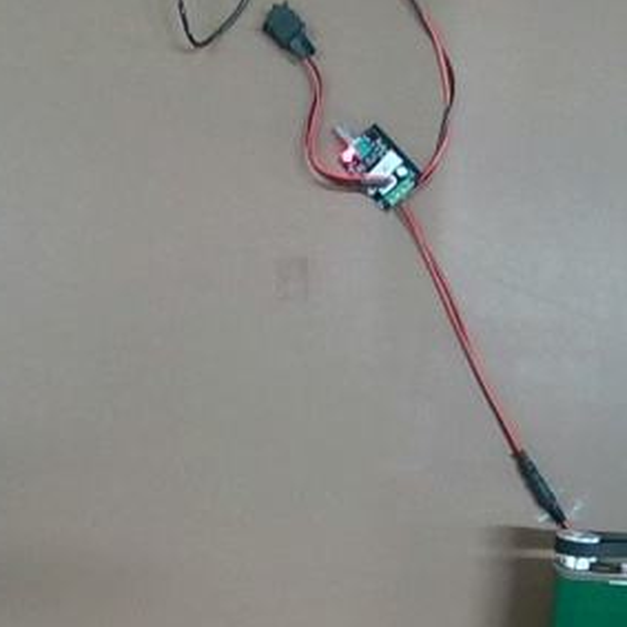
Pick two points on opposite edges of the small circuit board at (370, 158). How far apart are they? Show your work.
Physical size ≈ 6.3 cm
Edges: (342, 127), (406, 196)
Size in pixels = √((406 - 342)² + (196 - 127)²) = 94 px
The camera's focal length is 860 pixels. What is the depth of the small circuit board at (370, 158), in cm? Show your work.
Distance = focal length × physical size / size in pixels = 860 × 6.3 / 94 = 57.6 cm
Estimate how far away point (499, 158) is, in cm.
58.5
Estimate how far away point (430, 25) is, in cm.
57.3
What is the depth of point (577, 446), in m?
0.608
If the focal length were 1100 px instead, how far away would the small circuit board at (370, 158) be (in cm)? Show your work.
Distance = focal length × physical size / size in pixels = 1100 × 6.3 / 94 = 73.7 cm
